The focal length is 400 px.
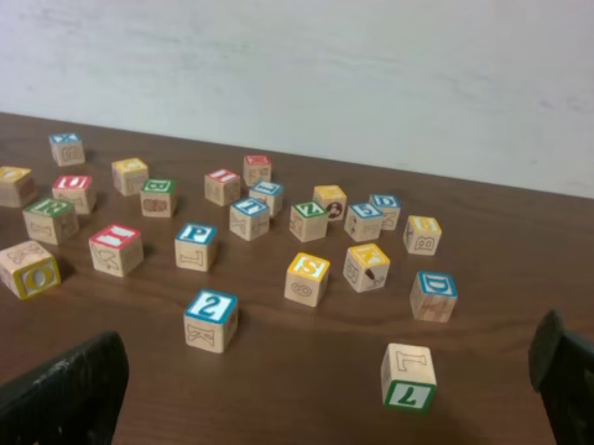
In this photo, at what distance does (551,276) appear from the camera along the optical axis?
415 millimetres

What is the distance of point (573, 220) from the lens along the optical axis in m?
0.530

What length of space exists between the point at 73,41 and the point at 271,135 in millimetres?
297

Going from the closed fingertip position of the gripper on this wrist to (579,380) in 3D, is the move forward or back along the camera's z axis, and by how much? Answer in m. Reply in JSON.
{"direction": "back", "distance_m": 0.019}

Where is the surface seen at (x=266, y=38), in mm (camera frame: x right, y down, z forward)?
(-39, -246, 539)

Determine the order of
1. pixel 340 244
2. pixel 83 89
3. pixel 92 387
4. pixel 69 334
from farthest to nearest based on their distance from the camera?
pixel 83 89 → pixel 340 244 → pixel 69 334 → pixel 92 387

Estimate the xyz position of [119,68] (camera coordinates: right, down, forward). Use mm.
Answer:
(-249, -218, 583)

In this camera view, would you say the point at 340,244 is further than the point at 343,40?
No

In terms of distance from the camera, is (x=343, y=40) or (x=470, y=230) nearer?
(x=470, y=230)

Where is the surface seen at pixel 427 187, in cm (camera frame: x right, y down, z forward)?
(19.0, -5.1, 57.1)

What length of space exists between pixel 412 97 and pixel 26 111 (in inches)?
22.67

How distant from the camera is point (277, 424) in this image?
25.4cm

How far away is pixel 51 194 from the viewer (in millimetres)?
459

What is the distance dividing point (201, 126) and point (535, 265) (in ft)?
1.598

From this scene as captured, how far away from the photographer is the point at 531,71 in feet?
1.696

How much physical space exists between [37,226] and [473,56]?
1.767 feet

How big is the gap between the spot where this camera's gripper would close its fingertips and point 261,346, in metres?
0.221

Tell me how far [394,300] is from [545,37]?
0.413 metres

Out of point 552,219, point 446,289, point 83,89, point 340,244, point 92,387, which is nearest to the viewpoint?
point 92,387

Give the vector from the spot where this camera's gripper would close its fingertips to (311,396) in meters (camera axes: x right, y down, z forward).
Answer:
(0.004, 0.084, 0.178)

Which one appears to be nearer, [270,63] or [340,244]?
[340,244]

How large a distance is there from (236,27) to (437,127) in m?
0.310

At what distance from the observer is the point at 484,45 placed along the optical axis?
509 millimetres

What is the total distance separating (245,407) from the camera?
0.263 meters

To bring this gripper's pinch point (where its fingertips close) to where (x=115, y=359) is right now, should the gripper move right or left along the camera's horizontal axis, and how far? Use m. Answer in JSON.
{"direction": "left", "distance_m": 0.047}

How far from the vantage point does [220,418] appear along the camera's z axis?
255 mm

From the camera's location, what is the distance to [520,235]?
480 millimetres
